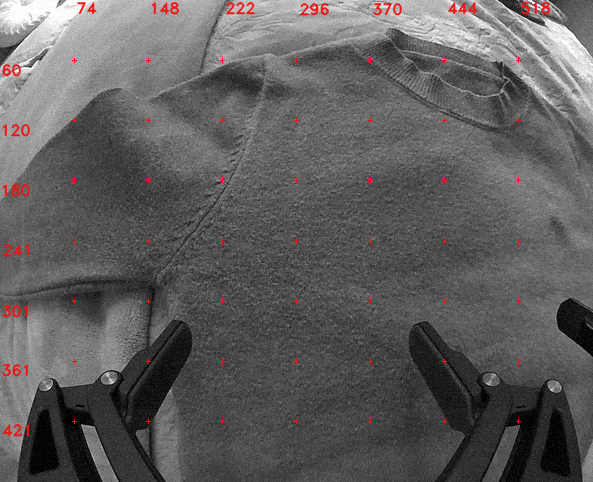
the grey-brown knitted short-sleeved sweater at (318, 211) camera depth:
12.1 centimeters
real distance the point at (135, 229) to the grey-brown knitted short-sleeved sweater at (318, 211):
9.8 centimeters
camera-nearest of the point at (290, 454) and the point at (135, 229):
the point at (290, 454)
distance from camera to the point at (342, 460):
9.7 centimeters
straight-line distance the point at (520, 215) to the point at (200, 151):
18.3 centimeters
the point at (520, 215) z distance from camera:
10.6 centimeters
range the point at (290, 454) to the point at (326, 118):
17.8 centimeters
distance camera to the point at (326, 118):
12.7 centimeters
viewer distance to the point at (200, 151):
12.8 centimeters
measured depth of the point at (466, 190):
11.6 centimeters
